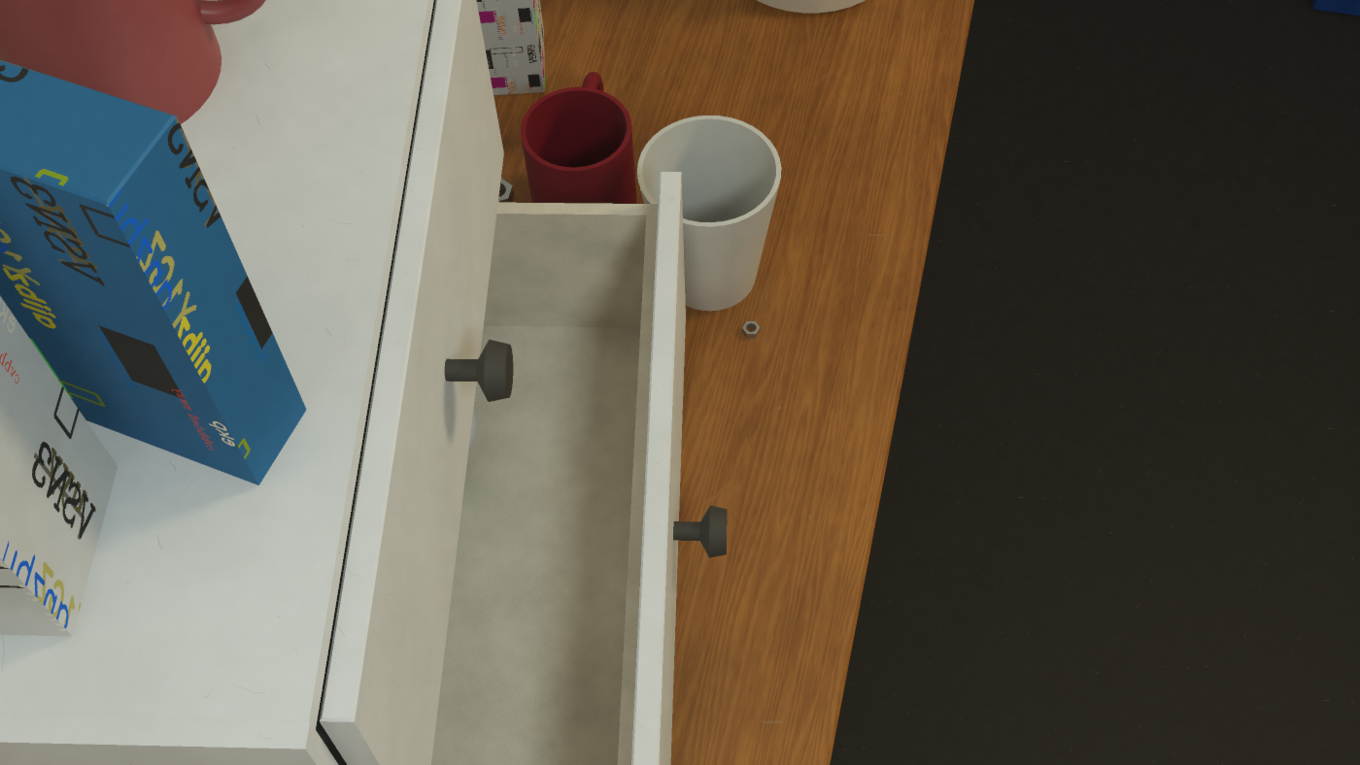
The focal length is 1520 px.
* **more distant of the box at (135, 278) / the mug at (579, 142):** mug
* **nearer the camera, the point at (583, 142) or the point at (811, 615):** point at (811, 615)
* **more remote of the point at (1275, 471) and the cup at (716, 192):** point at (1275, 471)
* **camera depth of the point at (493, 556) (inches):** 34
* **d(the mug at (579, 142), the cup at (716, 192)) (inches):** 4
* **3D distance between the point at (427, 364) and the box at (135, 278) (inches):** 8
